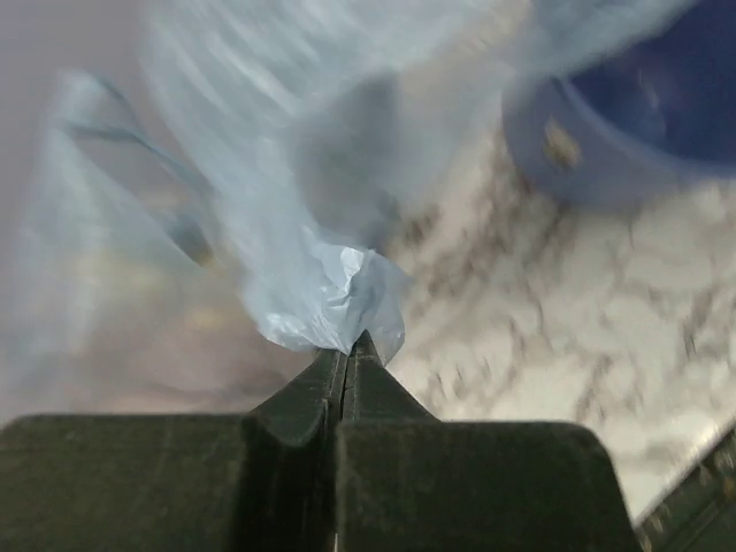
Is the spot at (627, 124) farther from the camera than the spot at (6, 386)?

Yep.

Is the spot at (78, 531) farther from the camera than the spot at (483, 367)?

Nope.

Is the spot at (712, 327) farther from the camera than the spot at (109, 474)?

Yep.

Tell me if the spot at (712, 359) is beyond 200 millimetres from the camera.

Yep.

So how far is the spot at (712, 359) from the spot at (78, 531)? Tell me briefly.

Best guess: 551 millimetres.

